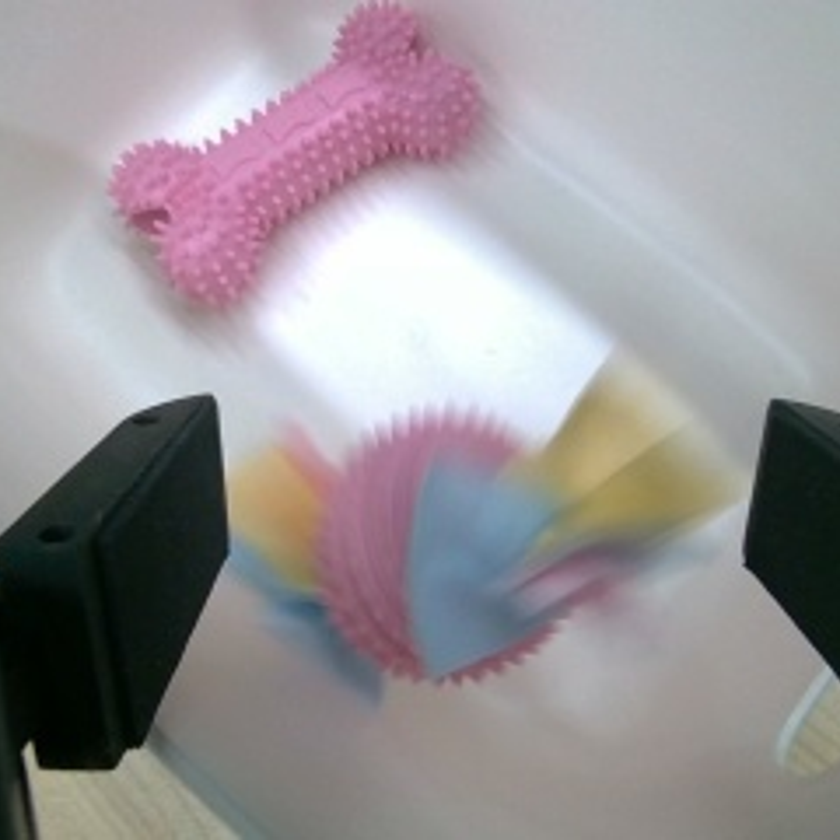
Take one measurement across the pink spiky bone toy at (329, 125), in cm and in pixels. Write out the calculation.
Actual span ≈ 10.9 cm
Opposite edges: (154, 247), (436, 52)
Apparent span = √((436 - 154)² + (247 - 52)²) = 343 px
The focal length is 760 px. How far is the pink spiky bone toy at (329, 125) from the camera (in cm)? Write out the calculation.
Depth = focal length · actual span / apparent span = 760 · 10.9 / 343 = 24.2 cm
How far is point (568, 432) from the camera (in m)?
0.236
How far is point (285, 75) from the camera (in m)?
0.271
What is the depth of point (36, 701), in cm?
6.9
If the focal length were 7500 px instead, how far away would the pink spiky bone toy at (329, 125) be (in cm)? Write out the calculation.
Depth = focal length · actual span / apparent span = 7500 · 10.9 / 343 = 238.3 cm
